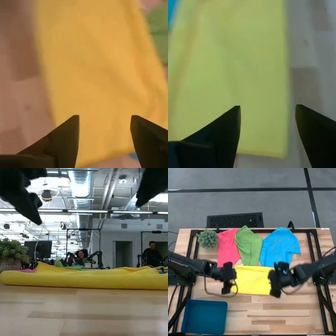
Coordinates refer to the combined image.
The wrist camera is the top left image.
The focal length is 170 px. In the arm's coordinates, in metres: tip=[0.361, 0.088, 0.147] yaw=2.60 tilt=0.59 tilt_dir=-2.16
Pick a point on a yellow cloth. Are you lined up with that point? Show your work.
Yellow cloth: pixel (97, 76)
Where the gripper would land: (93, 126)
Error right in the image ≈ 0.007 m
Error up in the image ≈ 0.085 m
Image right, in the arm's axes = (cos(yaw), sin(yaw)) = (cos(2.60), sin(2.60)) = (-0.857, 0.516)
Image up, in the arm's axes = (-sin(yaw), cos(yaw)) = (-0.516, -0.857)
Move = error right × image right + error up × image up = 0.007 × (-0.857, 0.516) + 0.085 × (-0.516, -0.857) = (-0.050, -0.069) m
Goal = tip + move = (0.361, 0.088) + (-0.050, -0.069) = (0.311, 0.019) m
Distance to move = √((-0.050)² + (-0.069)²) = 0.085 m
Lined up (within 0.02 m)? 0.085 ≥ 0.02, so no
